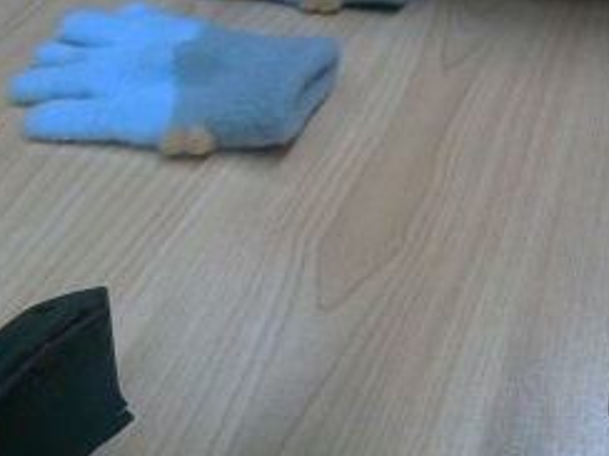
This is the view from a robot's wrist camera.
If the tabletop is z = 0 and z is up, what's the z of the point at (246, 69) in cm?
1.7 cm
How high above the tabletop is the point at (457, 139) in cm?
0.0 cm
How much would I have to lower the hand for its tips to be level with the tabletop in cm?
2.3 cm
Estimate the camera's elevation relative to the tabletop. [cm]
11.7 cm
